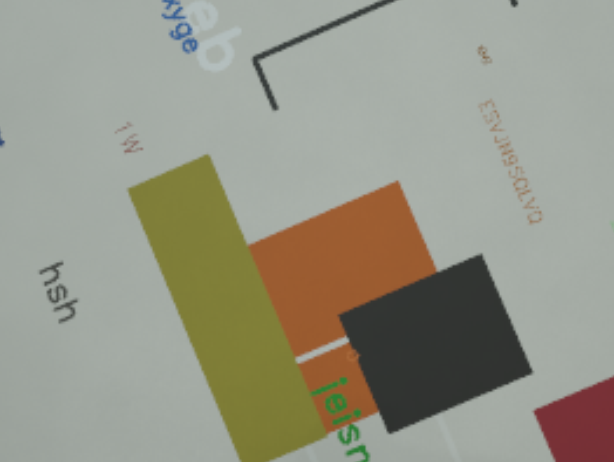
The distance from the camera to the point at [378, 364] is 278 mm.
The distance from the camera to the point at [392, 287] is 278 mm.
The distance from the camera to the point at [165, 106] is 290 mm.
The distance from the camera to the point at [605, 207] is 271 mm.
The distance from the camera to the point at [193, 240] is 287 mm.
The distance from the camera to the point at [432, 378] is 275 mm.
